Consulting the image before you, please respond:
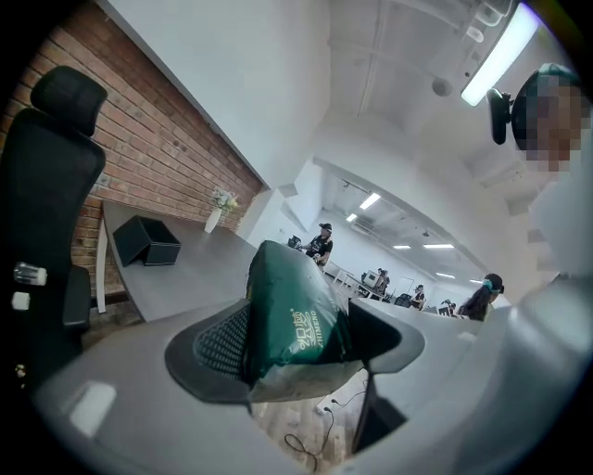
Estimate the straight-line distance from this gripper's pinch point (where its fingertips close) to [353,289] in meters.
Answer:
5.72

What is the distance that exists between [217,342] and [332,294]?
8.8cm

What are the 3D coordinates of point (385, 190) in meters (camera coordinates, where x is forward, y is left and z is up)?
(1.558, -1.120, 0.564)

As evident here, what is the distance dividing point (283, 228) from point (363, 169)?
7.128ft

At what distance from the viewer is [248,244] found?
1401 millimetres

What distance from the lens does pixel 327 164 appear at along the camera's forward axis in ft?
5.76

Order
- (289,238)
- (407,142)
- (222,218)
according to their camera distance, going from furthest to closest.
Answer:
(289,238) > (407,142) > (222,218)

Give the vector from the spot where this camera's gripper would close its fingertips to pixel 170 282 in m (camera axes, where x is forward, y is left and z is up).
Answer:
(0.235, 0.417, -0.099)

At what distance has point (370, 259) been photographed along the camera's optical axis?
505.0 centimetres

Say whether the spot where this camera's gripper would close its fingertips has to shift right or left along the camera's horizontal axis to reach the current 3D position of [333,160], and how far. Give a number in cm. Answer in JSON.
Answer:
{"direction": "right", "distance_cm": 45.8}

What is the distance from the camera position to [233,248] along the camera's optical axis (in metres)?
1.03

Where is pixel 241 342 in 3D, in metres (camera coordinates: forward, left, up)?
(0.083, 0.041, -0.078)

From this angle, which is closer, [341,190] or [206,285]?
[206,285]

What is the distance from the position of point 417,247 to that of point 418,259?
0.61 meters

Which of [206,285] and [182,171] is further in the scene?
[182,171]

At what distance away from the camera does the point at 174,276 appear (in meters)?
0.38

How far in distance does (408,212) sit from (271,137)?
1987 mm

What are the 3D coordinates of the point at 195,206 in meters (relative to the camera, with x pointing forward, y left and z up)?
(0.957, 0.804, 0.228)

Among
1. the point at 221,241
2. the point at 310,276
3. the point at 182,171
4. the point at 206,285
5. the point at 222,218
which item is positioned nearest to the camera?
the point at 310,276

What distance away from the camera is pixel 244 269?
0.81 meters

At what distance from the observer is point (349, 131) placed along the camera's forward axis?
5.434 feet

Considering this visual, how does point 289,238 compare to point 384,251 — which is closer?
point 289,238

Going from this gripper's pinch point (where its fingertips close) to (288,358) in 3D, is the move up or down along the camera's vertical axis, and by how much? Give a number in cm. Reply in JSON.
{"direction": "down", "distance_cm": 1.9}

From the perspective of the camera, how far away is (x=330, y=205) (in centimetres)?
537.4

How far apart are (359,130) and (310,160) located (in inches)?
34.33

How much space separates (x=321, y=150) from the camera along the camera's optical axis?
5.581 ft

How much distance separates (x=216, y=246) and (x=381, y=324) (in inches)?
38.79
